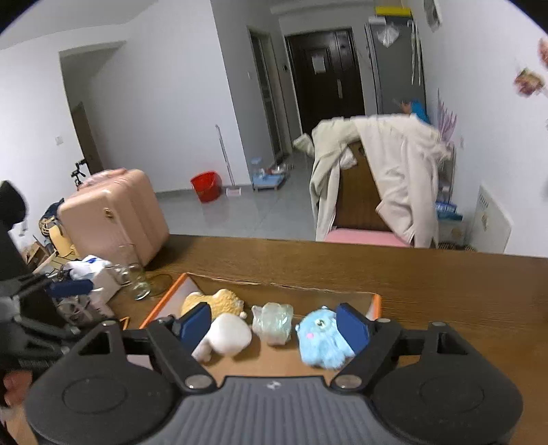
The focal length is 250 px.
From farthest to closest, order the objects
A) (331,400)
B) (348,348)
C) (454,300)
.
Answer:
(454,300) > (348,348) > (331,400)

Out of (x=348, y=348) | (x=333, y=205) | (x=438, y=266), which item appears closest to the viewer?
(x=348, y=348)

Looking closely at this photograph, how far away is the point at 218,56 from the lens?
2006mm

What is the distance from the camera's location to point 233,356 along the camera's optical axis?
1.175ft

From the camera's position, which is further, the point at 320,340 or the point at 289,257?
the point at 289,257

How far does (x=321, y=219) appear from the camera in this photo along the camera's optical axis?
106.8 cm

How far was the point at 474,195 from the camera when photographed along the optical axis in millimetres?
1096

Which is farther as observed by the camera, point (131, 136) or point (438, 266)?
point (131, 136)

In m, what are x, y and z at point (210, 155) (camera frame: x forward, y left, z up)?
(2.761, 0.755, 1.069)

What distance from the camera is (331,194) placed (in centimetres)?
98.1

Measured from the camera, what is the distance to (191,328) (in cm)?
10.8

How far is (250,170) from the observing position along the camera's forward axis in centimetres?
281.3

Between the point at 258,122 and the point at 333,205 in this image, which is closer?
the point at 333,205

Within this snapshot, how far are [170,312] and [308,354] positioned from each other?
23.5 cm

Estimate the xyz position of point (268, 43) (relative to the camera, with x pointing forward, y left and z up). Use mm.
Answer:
(2948, 102, 3079)

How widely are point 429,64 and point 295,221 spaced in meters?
2.01

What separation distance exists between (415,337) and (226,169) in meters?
2.96

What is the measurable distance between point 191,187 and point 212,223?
100.7cm

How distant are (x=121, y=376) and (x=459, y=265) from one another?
54.4 cm

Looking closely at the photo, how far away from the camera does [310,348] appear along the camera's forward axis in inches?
12.37

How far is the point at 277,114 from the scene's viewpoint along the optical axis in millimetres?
3542

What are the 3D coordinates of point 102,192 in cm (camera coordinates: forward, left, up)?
(47.2, 39.4, 12.4)

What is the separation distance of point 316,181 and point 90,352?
0.98 m
